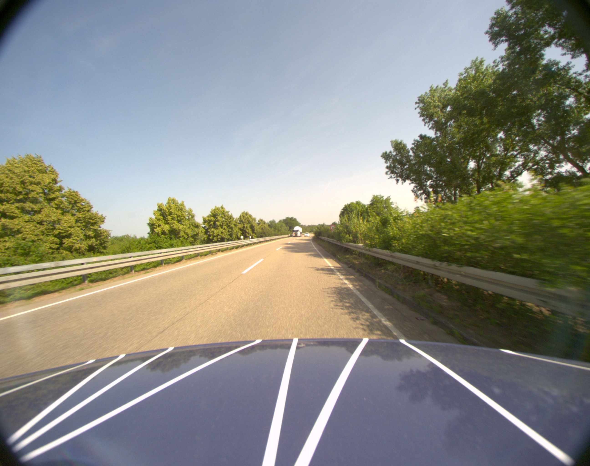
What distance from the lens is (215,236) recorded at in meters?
41.8

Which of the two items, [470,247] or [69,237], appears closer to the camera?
[470,247]

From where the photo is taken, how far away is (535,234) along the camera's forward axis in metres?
2.34

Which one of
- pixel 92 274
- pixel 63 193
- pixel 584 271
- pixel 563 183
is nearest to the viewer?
pixel 584 271

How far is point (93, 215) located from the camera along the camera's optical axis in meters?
16.7

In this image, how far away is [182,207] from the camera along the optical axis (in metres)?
30.0

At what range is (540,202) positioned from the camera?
2.80m

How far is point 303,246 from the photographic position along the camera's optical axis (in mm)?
23593

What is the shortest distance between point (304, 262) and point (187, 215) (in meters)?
25.4

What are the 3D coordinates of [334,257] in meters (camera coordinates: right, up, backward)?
(2.38, -1.36, -12.66)

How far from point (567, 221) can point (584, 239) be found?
0.23 metres

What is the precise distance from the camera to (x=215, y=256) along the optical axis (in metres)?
16.7

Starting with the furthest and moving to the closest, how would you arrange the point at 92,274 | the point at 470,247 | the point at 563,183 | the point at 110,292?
the point at 563,183, the point at 92,274, the point at 110,292, the point at 470,247

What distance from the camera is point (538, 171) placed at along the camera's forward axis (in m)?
20.2

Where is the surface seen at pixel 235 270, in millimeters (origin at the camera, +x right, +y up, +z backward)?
(-2766, -1630, -9496)

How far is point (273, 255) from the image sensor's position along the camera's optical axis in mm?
15115

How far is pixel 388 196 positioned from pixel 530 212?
5850cm

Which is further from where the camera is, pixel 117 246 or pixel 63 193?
pixel 63 193

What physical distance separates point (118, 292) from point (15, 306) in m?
2.20

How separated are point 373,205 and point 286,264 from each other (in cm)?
4886

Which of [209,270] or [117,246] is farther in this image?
[117,246]

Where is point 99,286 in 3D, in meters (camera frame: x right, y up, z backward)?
(-7.33, -1.91, -7.72)

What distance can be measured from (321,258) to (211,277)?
22.9 ft
